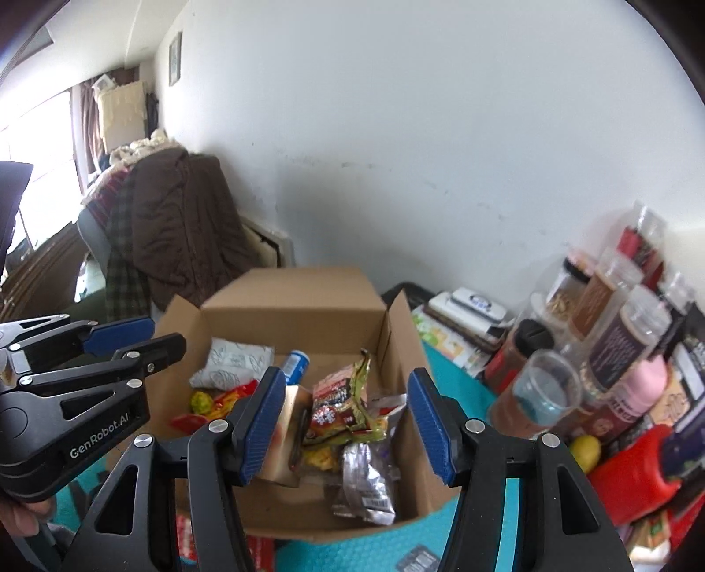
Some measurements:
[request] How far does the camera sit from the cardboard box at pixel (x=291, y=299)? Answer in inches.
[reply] about 12.9in
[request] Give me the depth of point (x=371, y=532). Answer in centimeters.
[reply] about 14.0cm
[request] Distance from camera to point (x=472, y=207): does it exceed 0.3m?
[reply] yes
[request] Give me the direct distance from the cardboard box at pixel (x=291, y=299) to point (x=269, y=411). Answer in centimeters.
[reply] about 24.0cm
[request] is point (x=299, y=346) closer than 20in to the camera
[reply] yes
